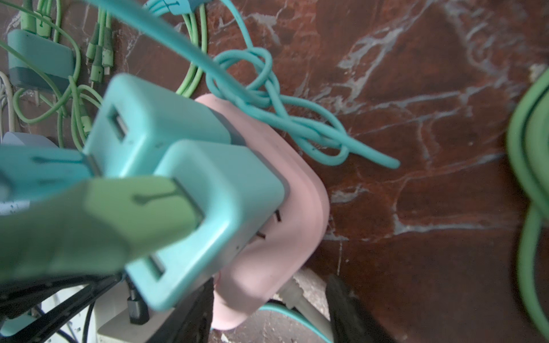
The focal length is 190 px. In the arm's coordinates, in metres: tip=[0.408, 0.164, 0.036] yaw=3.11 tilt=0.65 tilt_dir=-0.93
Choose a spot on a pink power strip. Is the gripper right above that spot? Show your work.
Pink power strip: at (252, 277)
Where the gripper would land: (265, 282)
Offset right in the image ≈ -0.004 m
Offset up in the image ≈ 0.005 m
Image right, in the arm's axes = (cos(yaw), sin(yaw)) = (cos(3.11), sin(3.11)) = (-1.000, 0.032)
Image up, in the arm's axes = (-sin(yaw), cos(yaw)) = (-0.032, -1.000)
Move = offset right × image right + offset up × image up = -0.004 × (-1.000, 0.032) + 0.005 × (-0.032, -1.000) = (0.004, -0.005) m
Target = tip + move = (0.408, 0.164) + (0.004, -0.005) = (0.412, 0.159) m
Distance to move = √(0.004² + (-0.005)²) = 0.006 m
Lined up (within 0.02 m)? 0.006 < 0.02, so yes
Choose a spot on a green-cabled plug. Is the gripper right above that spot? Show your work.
Green-cabled plug: at (107, 38)
Where the gripper would land: (265, 282)
Offset right in the image ≈ -0.168 m
Offset up in the image ≈ 0.171 m
Image right, in the arm's axes = (cos(yaw), sin(yaw)) = (cos(3.11), sin(3.11)) = (-1.000, 0.032)
Image up, in the arm's axes = (-sin(yaw), cos(yaw)) = (-0.032, -1.000)
Move = offset right × image right + offset up × image up = -0.168 × (-1.000, 0.032) + 0.171 × (-0.032, -1.000) = (0.163, -0.176) m
Target = tip + move = (0.408, 0.164) + (0.163, -0.176) = (0.571, -0.012) m
Distance to move = √(0.163² + (-0.176)²) = 0.240 m
Lined up (within 0.02 m)? 0.240 ≥ 0.02, so no
